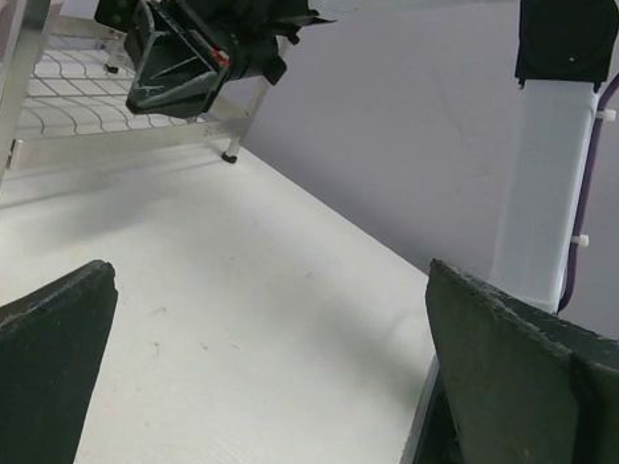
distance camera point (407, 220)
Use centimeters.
approx. 81.0 cm
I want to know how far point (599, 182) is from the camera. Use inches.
approx. 27.6 in
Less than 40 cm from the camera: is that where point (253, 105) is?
no
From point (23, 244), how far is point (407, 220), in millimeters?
approx. 551 mm
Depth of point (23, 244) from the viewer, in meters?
approx. 0.425 m
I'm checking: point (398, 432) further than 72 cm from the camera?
no
